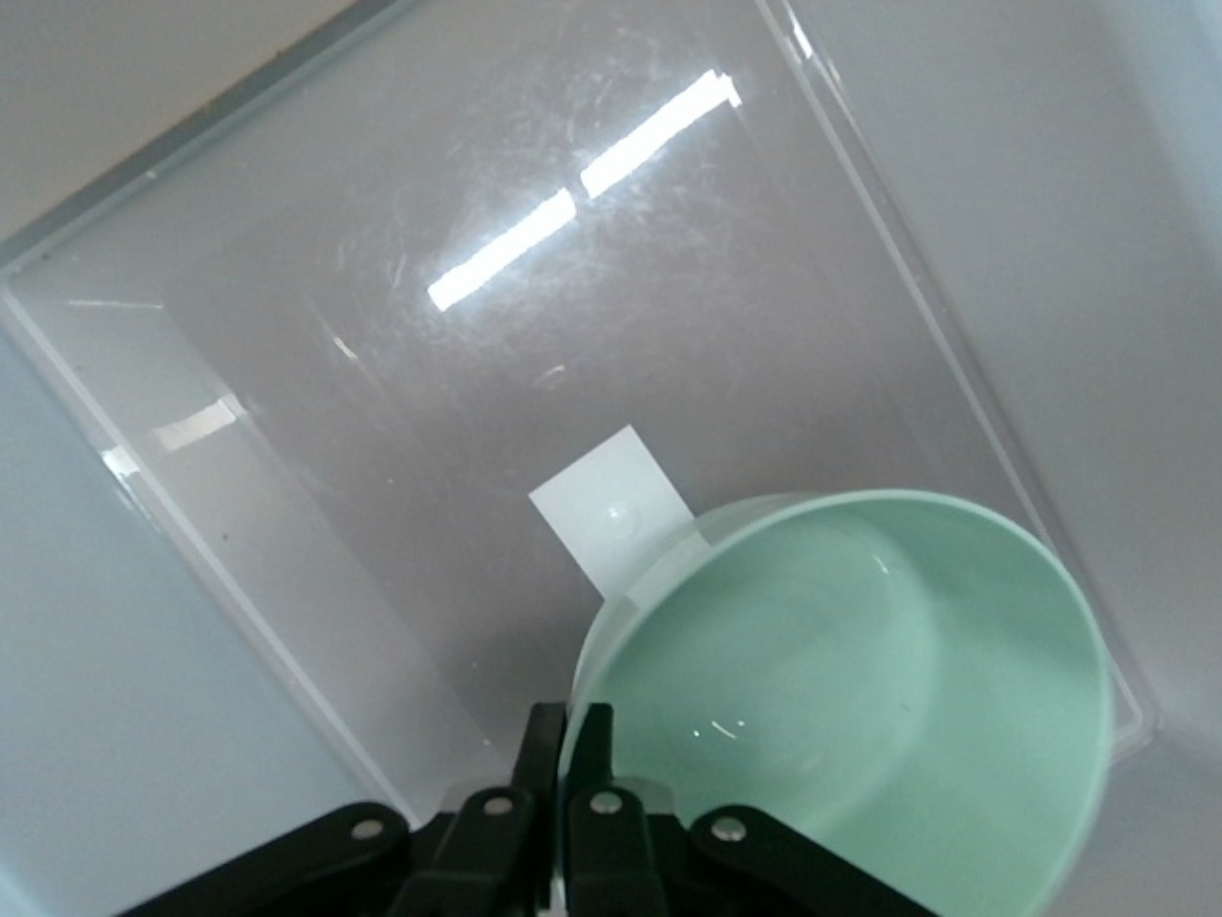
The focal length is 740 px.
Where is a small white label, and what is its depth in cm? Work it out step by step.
Position in the image: (611, 507)
Edge pixels: (565, 546), (665, 475)
Apparent size = √((665 − 565)² + (546 − 475)²) = 123 px
Real size ≈ 3.5 cm
Distance from the camera = focal length × real size ÷ apparent size = 740 × 3.5 ÷ 123 = 21.1 cm
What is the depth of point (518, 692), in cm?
21.7
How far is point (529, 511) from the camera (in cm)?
20.8
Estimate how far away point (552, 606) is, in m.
0.213
